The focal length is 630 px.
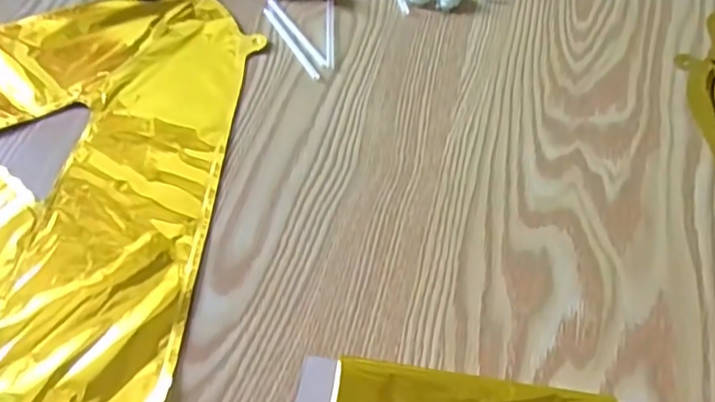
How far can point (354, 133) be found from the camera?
1.360 feet

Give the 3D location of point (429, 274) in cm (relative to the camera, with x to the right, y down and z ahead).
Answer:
(4.0, 4.1, 35.4)

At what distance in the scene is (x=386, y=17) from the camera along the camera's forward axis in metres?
0.480

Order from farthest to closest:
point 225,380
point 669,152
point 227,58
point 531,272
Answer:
point 227,58 → point 669,152 → point 531,272 → point 225,380

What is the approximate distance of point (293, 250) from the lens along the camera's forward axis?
0.365m

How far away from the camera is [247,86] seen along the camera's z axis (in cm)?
43.9

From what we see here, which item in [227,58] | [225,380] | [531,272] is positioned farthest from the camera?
[227,58]

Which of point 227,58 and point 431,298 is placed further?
point 227,58

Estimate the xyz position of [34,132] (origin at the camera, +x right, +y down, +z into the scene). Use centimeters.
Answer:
(-21.7, -4.6, 41.5)

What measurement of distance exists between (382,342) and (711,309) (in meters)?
0.178

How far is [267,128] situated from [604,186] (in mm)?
216

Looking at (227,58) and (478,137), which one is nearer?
(478,137)

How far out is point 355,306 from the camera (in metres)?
0.343

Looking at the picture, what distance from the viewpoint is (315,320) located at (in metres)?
0.339

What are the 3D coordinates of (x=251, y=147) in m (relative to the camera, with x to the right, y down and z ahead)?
(-0.069, -0.035, 0.408)

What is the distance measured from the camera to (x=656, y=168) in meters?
0.396

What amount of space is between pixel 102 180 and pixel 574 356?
0.294 meters

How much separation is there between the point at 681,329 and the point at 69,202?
358 mm

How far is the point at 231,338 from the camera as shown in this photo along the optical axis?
0.331 m

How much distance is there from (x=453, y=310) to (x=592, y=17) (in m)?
0.270

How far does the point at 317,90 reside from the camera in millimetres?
437

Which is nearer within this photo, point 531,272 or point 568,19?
point 531,272

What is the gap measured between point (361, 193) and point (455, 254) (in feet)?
0.225
